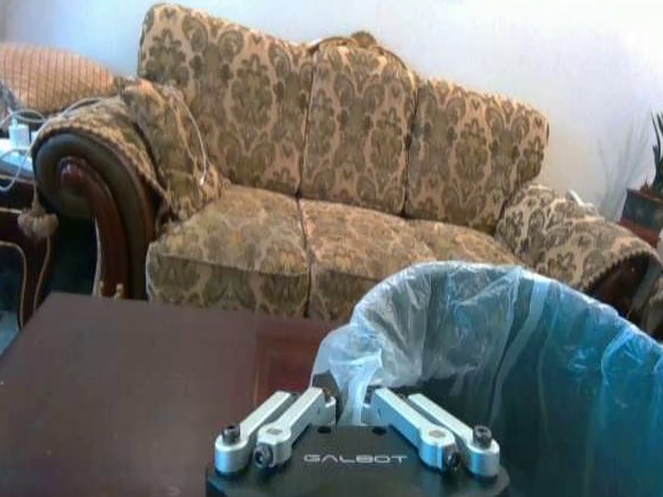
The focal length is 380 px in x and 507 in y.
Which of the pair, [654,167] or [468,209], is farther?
[654,167]

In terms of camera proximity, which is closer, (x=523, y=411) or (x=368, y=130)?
(x=523, y=411)

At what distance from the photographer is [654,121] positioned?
238.6 cm

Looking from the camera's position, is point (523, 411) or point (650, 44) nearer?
point (523, 411)

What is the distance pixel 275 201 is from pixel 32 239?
2.728ft

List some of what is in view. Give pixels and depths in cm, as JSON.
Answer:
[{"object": "crinkled whitish bag", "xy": [525, 360], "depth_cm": 29.4}]

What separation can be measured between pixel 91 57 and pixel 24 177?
81.7 centimetres

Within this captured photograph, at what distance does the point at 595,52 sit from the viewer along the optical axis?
7.151ft

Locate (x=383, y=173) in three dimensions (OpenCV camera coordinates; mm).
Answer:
(243, -270, 1802)

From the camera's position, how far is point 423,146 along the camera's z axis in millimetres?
1828

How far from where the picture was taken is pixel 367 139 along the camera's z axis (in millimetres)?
1767

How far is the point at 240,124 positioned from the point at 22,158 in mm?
775

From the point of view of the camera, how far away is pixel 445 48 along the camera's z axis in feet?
6.68

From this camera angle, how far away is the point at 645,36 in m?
2.20

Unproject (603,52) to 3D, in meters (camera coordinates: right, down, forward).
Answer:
(1.571, -0.852, 2.189)

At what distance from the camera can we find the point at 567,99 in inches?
88.16

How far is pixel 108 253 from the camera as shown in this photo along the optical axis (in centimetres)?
114.0

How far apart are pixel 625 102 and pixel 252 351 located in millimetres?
2637
